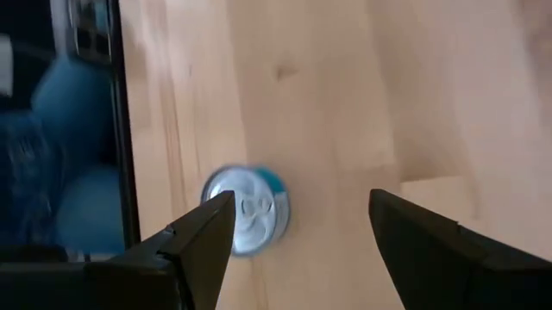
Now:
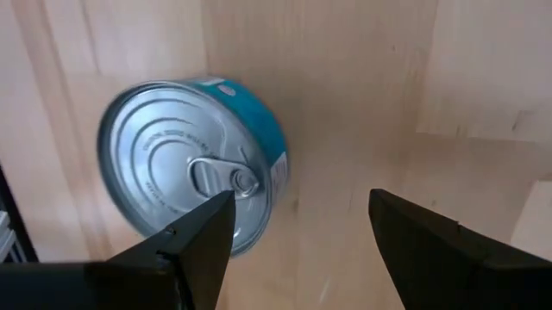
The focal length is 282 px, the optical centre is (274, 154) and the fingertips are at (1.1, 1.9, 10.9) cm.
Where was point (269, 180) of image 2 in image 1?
[275, 202]
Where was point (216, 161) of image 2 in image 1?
[252, 198]
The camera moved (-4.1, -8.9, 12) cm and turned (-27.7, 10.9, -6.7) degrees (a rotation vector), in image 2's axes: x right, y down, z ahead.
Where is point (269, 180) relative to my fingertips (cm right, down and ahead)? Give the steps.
In image 1: (275, 202)
Lens distortion: small
With the camera's turn undone = (275, 202) rotated by (27.7, -10.9, 6.7) degrees = (221, 58)
Parallax in y = 58 - 180 = -122 px
Pixels from centre = 58 - 154 = -96 px
Depth = (focal length · move down - pixels from centre · move ahead) / parallax = (282 · (-8.9) - (-96) · 12) / (-122) = (-2509.8 - (-1152)) / (-122) = -1357.8 / (-122) = 11.1 cm
Right of the camera = (x - centre x) · depth / focal length = (269 - 274) · 11.1 / 282 = -0.2 cm
Down from the camera = (y - centre y) · depth / focal length = (180 - 154) · 11.1 / 282 = 1.0 cm
Offset = (right, down, depth) - fingertips = (-0.2, 1.0, 11.1) - (1.1, 1.9, 10.9) = (-1.3, -0.9, 0.2) cm
Is that point where the fingertips would close? yes
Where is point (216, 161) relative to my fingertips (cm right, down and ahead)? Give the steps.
In image 1: (252, 198)
Lens distortion: small
With the camera's turn undone = (252, 198) rotated by (27.7, -10.9, 6.7) degrees = (196, 50)
Parallax in y = 50 - 161 = -111 px
Pixels from centre = 50 - 154 = -104 px
Depth = (focal length · move down - pixels from centre · move ahead) / parallax = (282 · (-8.9) - (-104) · 12) / (-111) = (-2509.8 - (-1248)) / (-111) = -1261.8 / (-111) = 11.4 cm
Right of the camera = (x - centre x) · depth / focal length = (216 - 274) · 11.4 / 282 = -2.3 cm
Down from the camera = (y - centre y) · depth / focal length = (161 - 154) · 11.4 / 282 = 0.3 cm
Offset = (right, down, depth) - fingertips = (-2.3, 0.3, 11.4) - (1.1, 1.9, 10.9) = (-3.4, -1.6, 0.5) cm
Is that point where the fingertips would close? maybe
